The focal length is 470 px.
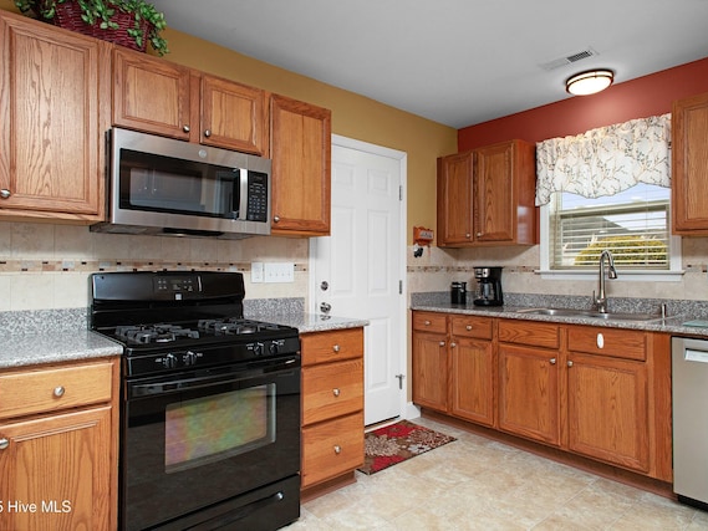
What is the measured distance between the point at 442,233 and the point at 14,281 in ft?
9.66

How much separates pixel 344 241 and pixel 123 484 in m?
2.02

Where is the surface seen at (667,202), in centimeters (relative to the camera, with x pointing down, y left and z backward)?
(-40, -200, -298)

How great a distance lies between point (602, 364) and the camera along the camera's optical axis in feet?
8.74

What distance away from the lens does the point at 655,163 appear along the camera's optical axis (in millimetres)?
2940

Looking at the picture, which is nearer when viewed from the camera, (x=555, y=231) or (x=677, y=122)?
(x=677, y=122)

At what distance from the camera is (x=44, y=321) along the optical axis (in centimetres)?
212

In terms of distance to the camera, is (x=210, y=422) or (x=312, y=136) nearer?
(x=210, y=422)

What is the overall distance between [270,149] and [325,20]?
2.35ft

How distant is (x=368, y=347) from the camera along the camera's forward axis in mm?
3502

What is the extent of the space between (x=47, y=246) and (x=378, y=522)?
6.55 feet

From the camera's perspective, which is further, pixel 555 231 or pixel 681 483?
pixel 555 231

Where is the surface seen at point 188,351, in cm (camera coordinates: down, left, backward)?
(34, 66, -188)

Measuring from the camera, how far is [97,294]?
2.20 meters

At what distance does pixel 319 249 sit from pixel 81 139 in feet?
5.14

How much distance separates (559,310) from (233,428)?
248 centimetres

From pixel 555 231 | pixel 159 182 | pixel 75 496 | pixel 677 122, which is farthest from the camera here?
pixel 555 231

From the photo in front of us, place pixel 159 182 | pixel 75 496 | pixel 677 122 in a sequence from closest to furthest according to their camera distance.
pixel 75 496
pixel 159 182
pixel 677 122

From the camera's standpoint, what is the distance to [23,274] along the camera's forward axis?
2.08 meters

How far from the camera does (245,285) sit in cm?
278

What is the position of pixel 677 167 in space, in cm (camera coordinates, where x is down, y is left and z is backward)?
(-55, -181, -263)

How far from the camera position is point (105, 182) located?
6.58 ft

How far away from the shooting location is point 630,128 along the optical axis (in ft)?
10.0
